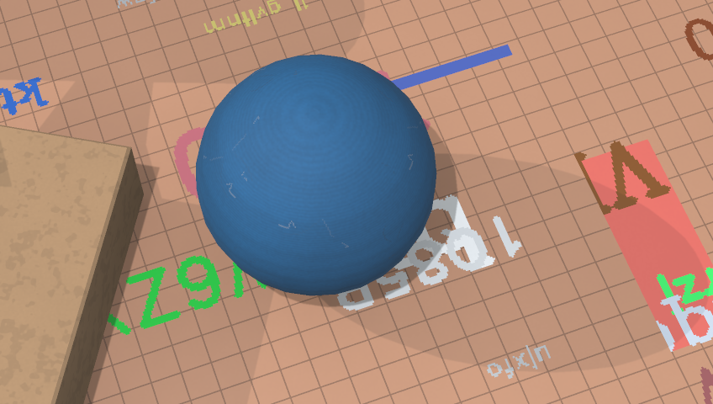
deeper of point <194, 130> and the ball @ <315, 175>: Point <194, 130>.
deeper of point <272, 120> and point <483, 120>: Point <483, 120>.
point <108, 380> range from camera: 40.1 centimeters.
point <712, 257> distance from viewpoint: 41.7 centimeters.
